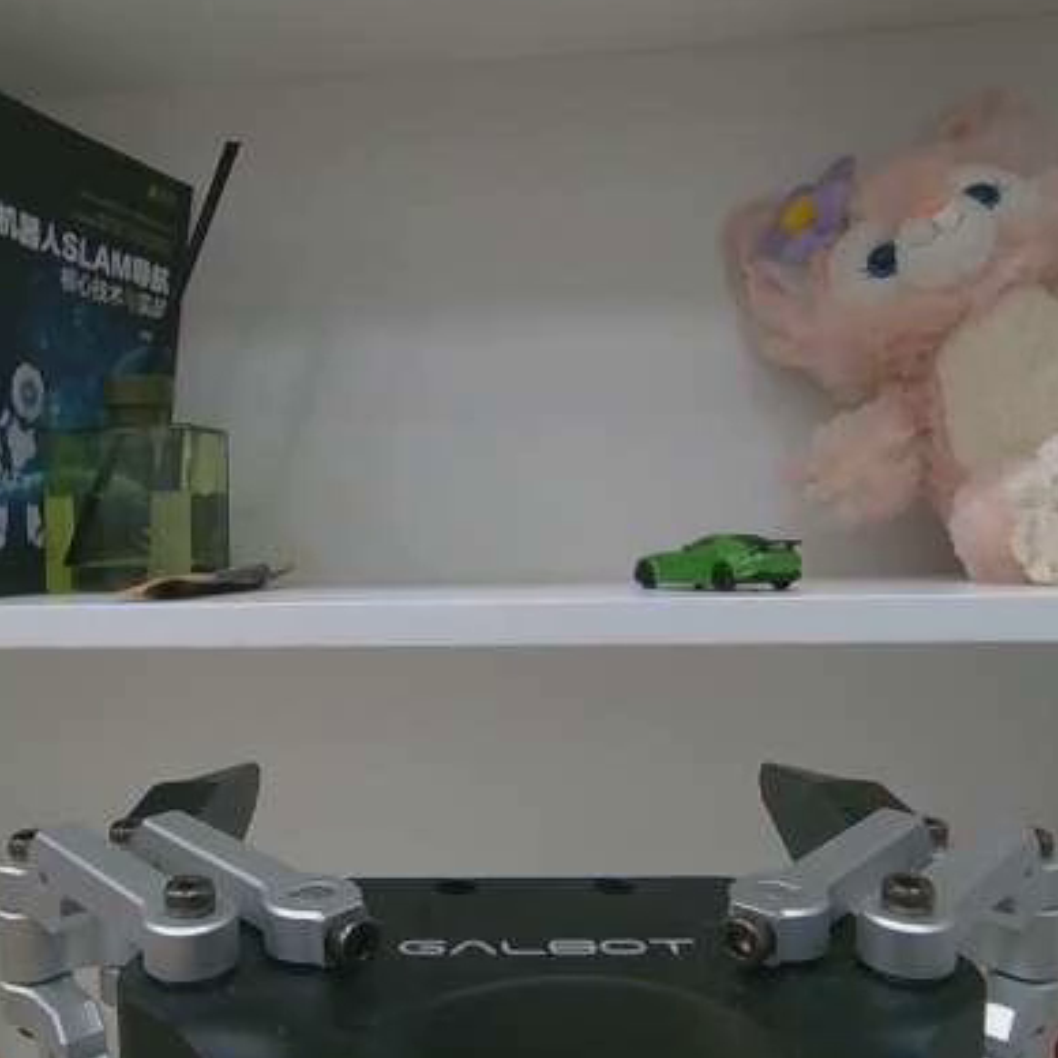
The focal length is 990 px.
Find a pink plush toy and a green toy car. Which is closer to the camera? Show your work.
Pink plush toy: pixel (1013, 361), depth ~ 51.5 cm
Green toy car: pixel (718, 563), depth ~ 44.8 cm
Comparison: 44.8 < 51.5
Answer: green toy car
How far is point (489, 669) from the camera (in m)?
0.664
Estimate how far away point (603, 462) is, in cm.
64.2
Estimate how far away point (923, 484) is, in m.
0.544
